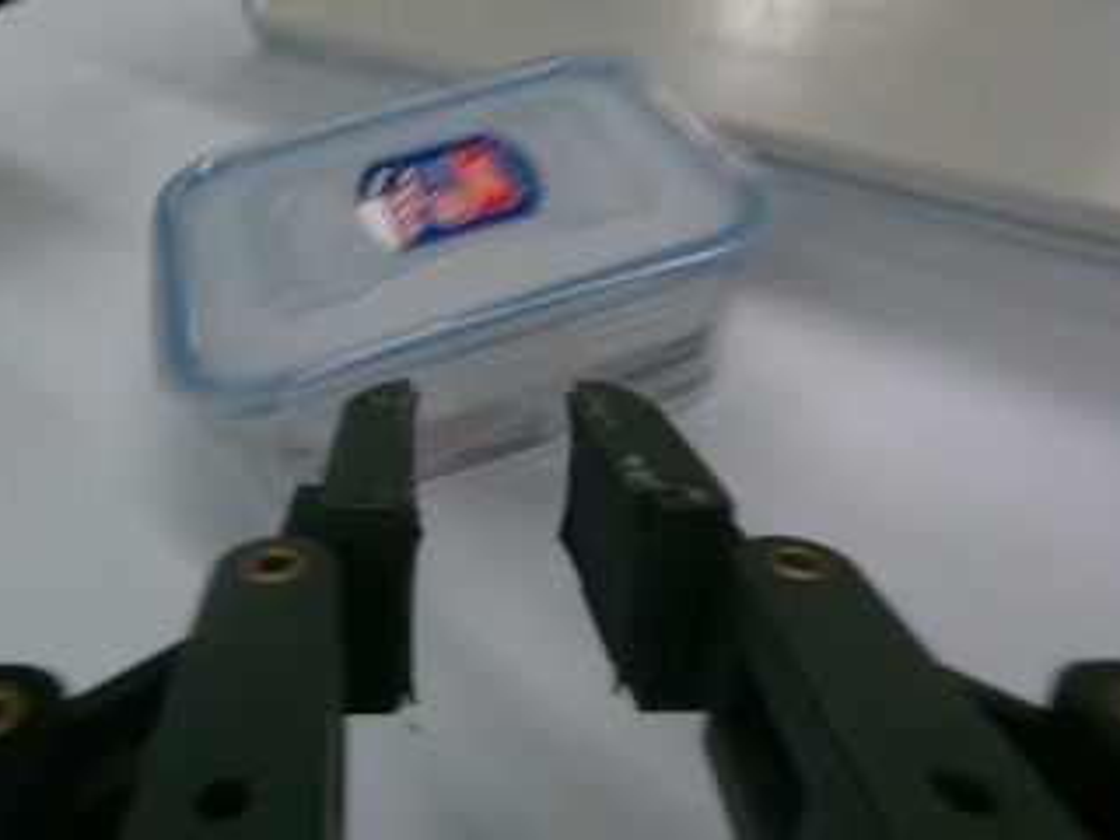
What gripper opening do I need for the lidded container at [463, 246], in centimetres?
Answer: Best guess: 12 centimetres.
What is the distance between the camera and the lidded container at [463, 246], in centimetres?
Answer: Looks like 15 centimetres.
